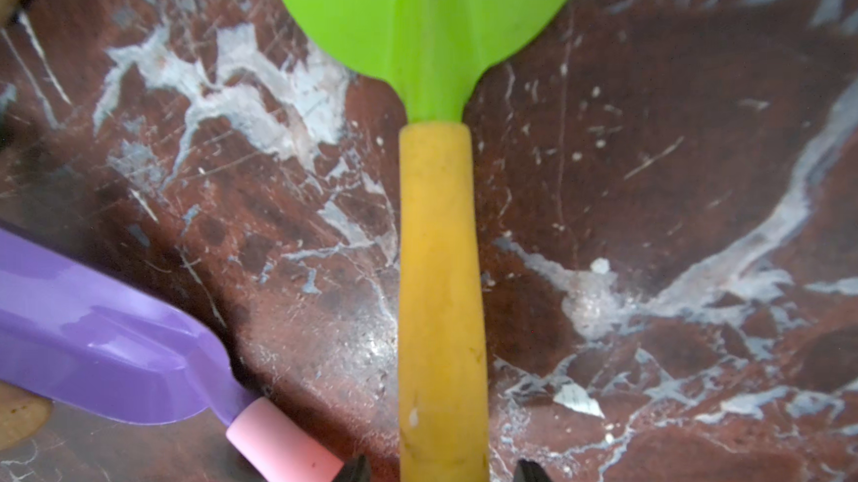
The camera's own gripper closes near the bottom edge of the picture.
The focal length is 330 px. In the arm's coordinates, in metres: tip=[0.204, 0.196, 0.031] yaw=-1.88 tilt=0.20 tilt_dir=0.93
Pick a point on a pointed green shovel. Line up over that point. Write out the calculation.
Pointed green shovel: pixel (422, 37)
Going straight down, the gripper lands at: (441, 474)
Error right in the picture ≈ -0.009 m
Error up in the picture ≈ 0.102 m
Picture right, in the arm's axes = (cos(yaw), sin(yaw)) = (cos(-1.88), sin(-1.88)) = (-0.304, -0.953)
Picture up, in the arm's axes = (-sin(yaw), cos(yaw)) = (0.953, -0.304)
Move = error right × picture right + error up × picture up = -0.009 × (-0.304, -0.953) + 0.102 × (0.953, -0.304) = (0.100, -0.022) m
Goal = tip + move = (0.204, 0.196) + (0.100, -0.022) = (0.304, 0.174) m
Distance to move = √(0.100² + (-0.022)²) = 0.102 m
Lined up already (within 0.02 m)? 0.102 ≥ 0.02, so no
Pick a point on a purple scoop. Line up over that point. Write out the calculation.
Purple scoop: pixel (78, 338)
Going straight down, the gripper lands at: (441, 474)
Error right in the picture ≈ -0.132 m
Error up in the picture ≈ 0.020 m
Picture right, in the arm's axes = (cos(yaw), sin(yaw)) = (cos(-1.88), sin(-1.88)) = (-0.304, -0.953)
Picture up, in the arm's axes = (-sin(yaw), cos(yaw)) = (0.953, -0.304)
Move = error right × picture right + error up × picture up = -0.132 × (-0.304, -0.953) + 0.020 × (0.953, -0.304) = (0.059, 0.120) m
Goal = tip + move = (0.204, 0.196) + (0.059, 0.120) = (0.263, 0.316) m
Distance to move = √(0.059² + 0.120²) = 0.134 m
Lined up already (within 0.02 m)? 0.134 ≥ 0.02, so no
